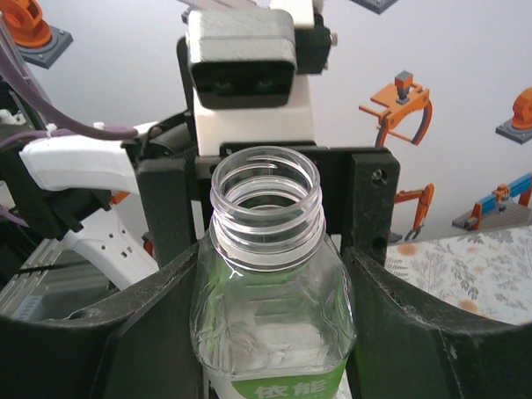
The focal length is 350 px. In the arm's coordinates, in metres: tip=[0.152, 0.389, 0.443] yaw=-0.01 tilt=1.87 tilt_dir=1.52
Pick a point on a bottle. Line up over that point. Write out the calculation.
Bottle: pixel (273, 322)
Going straight down, the gripper lands at: (279, 253)
Error right in the image: about -0.002 m
Error up in the image: about -0.040 m
Image right, in the arm's axes = (cos(yaw), sin(yaw)) = (cos(-0.01), sin(-0.01)) = (1.000, -0.010)
Image up, in the arm's axes = (-sin(yaw), cos(yaw)) = (0.010, 1.000)
Move = error right * image right + error up * image up = -0.002 * (1.000, -0.010) + (-0.040) * (0.010, 1.000) = (-0.002, -0.040) m
New position = tip + move = (0.152, 0.389) + (-0.002, -0.040) = (0.150, 0.349) m
Distance to move = sqrt((-0.002)^2 + (-0.040)^2) = 0.040 m
Lined up to begin with (within 0.02 m)? 0.040 >= 0.02, so no
